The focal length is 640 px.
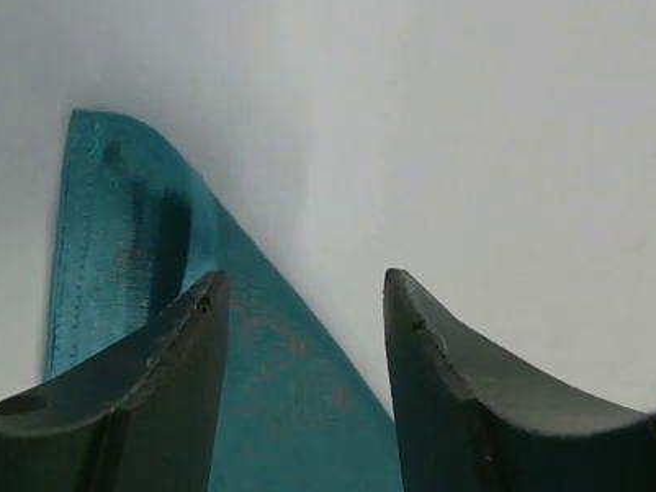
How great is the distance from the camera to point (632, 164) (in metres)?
0.245

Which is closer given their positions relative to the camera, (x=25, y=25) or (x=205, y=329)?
(x=205, y=329)

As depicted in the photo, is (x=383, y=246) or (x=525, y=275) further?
(x=525, y=275)

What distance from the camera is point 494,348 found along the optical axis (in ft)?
0.324

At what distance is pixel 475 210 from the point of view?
218mm

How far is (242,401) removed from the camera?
19.6 cm

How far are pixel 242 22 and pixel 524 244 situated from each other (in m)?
0.128

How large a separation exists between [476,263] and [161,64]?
0.126 m

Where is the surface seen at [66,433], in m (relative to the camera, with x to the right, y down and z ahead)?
(-0.022, 0.016, 0.054)

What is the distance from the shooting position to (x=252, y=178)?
7.17 inches

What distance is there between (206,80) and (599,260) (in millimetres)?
169

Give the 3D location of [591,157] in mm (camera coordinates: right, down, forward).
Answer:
(97, -33, 235)

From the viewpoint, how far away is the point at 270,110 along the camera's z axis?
0.178 metres

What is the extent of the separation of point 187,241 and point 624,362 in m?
0.197

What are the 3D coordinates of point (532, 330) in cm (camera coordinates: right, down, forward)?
(7.8, 3.2, 24.6)

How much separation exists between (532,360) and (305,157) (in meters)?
0.128

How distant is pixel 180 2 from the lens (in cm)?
16.0

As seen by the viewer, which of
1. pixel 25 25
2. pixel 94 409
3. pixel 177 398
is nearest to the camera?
pixel 94 409

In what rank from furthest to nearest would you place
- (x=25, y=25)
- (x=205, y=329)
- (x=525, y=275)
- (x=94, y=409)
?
(x=525, y=275) → (x=25, y=25) → (x=205, y=329) → (x=94, y=409)

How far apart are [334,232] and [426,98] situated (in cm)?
5.1

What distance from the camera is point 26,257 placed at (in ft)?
0.533

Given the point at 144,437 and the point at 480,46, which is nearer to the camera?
the point at 144,437

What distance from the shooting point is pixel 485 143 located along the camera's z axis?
0.212 m
